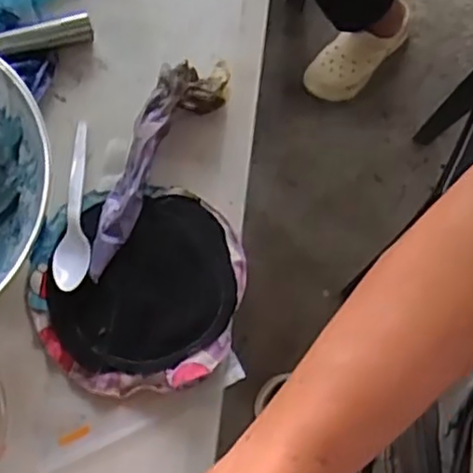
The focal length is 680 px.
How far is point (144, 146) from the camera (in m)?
0.511
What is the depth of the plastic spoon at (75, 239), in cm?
54.0
